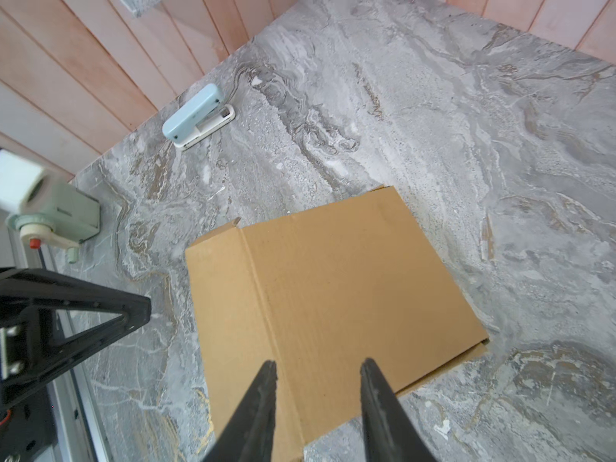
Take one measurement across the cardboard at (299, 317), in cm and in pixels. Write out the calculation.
Actual size ≈ 20.3 cm
Endpoints: (205, 375), (427, 239)
Size in pixels = √((427 - 205)² + (375 - 239)²) = 260 px
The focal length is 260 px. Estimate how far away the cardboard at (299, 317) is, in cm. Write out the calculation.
Depth = focal length · actual size / size in pixels = 260 · 20.3 / 260 = 20.3 cm
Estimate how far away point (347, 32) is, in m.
0.451
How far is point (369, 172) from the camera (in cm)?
33.3
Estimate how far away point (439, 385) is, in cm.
23.2
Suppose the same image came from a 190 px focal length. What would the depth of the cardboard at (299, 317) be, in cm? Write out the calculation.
Depth = focal length · actual size / size in pixels = 190 · 20.3 / 260 = 14.8 cm
